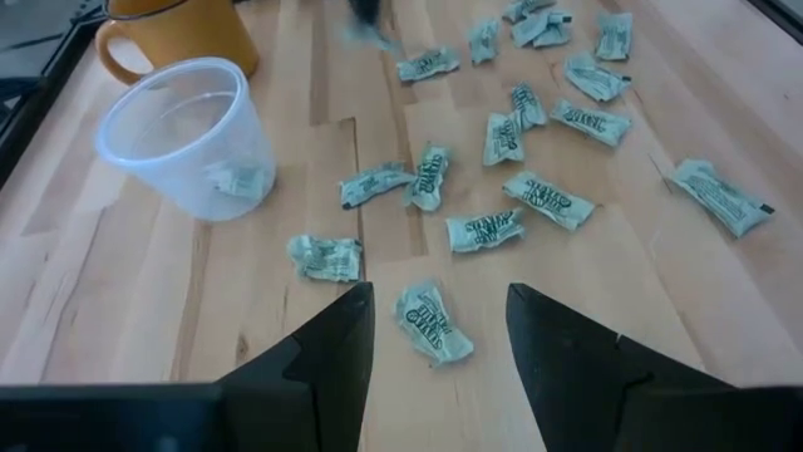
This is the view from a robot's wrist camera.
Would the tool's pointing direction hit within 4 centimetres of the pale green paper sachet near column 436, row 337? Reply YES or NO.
NO
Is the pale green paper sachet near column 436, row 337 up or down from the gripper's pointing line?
Down
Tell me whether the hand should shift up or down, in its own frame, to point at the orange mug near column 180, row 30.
Up
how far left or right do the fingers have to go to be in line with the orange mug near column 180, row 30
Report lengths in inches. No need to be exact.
Left 8 inches
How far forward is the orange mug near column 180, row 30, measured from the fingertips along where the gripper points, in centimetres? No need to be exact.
30 centimetres
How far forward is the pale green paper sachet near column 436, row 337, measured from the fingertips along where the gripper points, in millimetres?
103 millimetres
